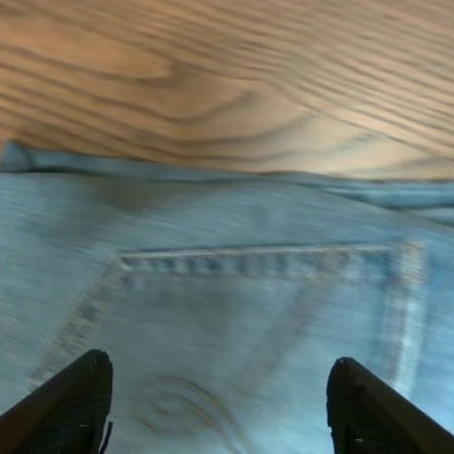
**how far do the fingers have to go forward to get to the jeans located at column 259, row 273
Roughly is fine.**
approx. 10 cm

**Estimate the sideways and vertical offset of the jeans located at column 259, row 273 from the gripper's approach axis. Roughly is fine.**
right 2 cm, then down 4 cm

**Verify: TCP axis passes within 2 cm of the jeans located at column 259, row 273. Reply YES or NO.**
NO

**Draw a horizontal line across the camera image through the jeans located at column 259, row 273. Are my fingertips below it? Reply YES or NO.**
YES

